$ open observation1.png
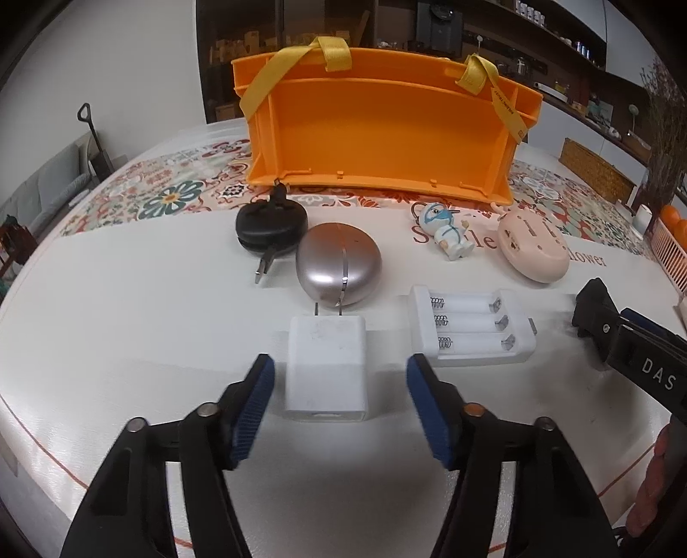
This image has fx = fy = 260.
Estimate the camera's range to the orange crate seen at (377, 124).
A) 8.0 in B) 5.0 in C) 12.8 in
A

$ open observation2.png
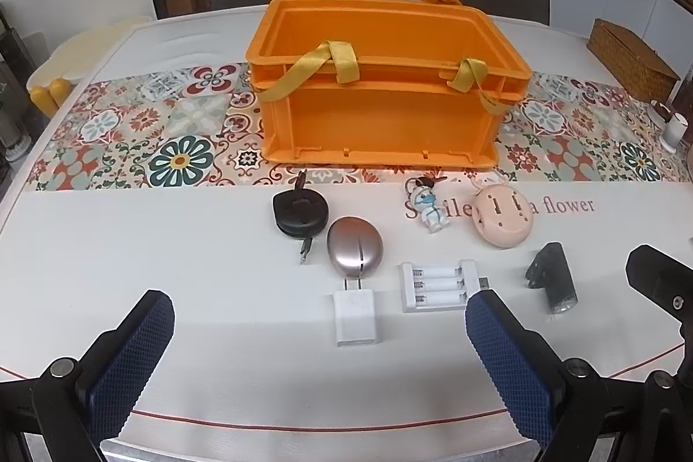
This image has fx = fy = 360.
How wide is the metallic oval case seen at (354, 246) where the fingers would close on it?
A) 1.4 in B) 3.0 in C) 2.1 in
C

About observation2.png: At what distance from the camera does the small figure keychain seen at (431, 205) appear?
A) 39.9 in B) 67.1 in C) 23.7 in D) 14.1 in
D

